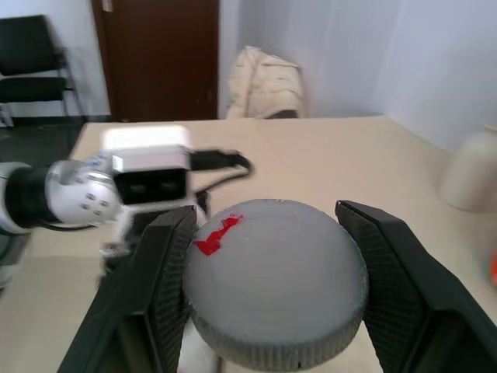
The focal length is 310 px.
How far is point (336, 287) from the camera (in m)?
0.073
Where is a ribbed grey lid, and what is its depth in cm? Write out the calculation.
Position in the image: (276, 276)
Edges: (184, 285), (367, 285)
Span in pixels = 367 - 184 = 183 px
Real span ~ 4.5 cm
Depth = focal length * real span / span in pixels = 310 * 4.5 / 183 = 7.6 cm
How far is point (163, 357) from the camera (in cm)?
6.3
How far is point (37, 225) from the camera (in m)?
0.282
